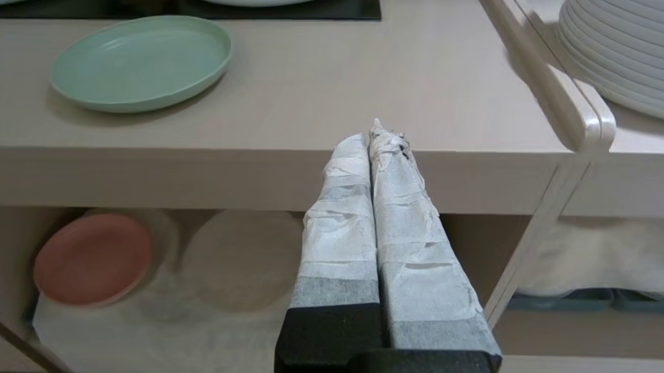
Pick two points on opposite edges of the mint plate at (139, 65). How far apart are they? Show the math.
Real span: about 19.1 cm
Edges: (49, 83), (232, 48)
Apparent span = sqrt((232 - 49)^2 + (83 - 48)^2) = 186 px
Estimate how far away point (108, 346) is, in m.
0.72
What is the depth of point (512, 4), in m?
0.54
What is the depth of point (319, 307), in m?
0.07
